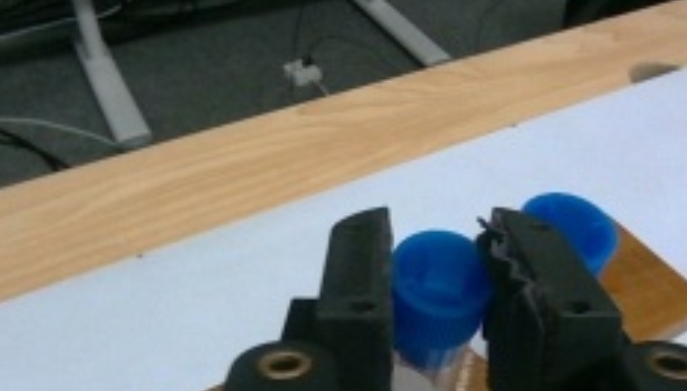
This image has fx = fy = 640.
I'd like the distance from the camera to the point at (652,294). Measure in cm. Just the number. 14.0
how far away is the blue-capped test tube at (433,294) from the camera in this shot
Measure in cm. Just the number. 8.7
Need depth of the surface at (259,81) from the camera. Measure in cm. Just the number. 152.9
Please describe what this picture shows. A black two-jaw gripper is positioned around a clear container with a blue cap, with another blue cap and a brown wooden surface nearby, above a table partly covered by a white sheet.
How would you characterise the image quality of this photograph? The image is of low resolution and somewhat soft, although the main objects remain discernible.
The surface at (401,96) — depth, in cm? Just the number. 39.6
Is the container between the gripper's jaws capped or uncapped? Capped
